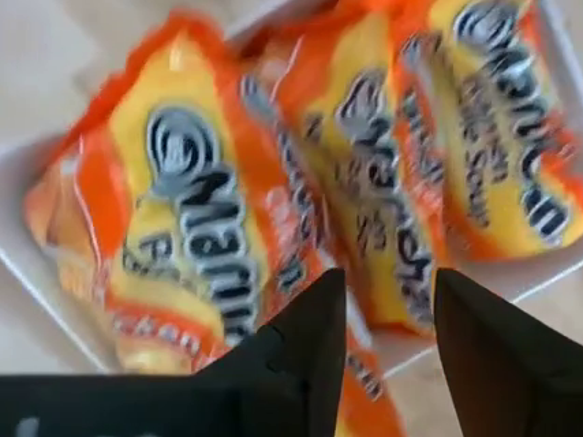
(1) Estimate depth: the surface at (499, 403). [centimeters] A rough figure will do.
Solution: 7
(2) Estimate depth: the surface at (499, 324). [centimeters] A rough figure will do.
Solution: 7
(3) Estimate depth: the surface at (512, 324). [centimeters] A rough figure will do.
Solution: 7
(4) Estimate depth: the surface at (514, 389). [centimeters] A rough figure will do.
Solution: 6
